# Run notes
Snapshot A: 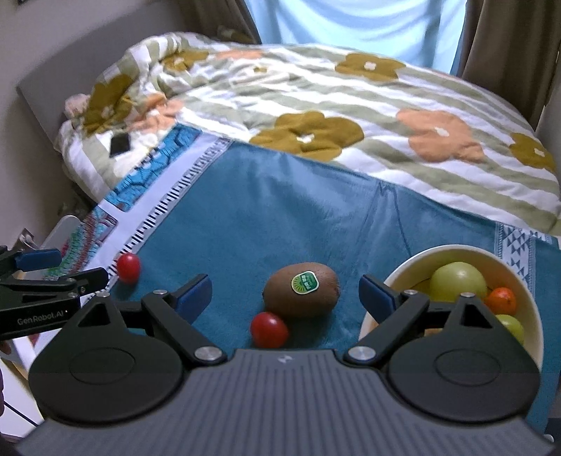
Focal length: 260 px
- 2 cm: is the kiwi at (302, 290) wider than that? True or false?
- true
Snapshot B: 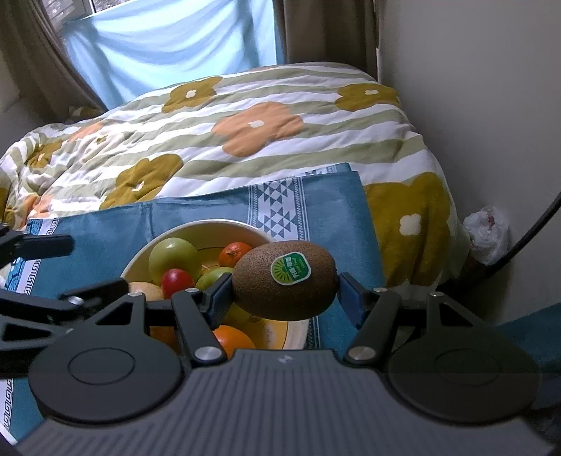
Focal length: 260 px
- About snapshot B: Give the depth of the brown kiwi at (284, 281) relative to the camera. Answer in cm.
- The brown kiwi at (284, 281) sits 12.2 cm from the camera.
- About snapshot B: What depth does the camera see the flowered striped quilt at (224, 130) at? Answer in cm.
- From where the picture was taken, the flowered striped quilt at (224, 130) is about 78.6 cm away.
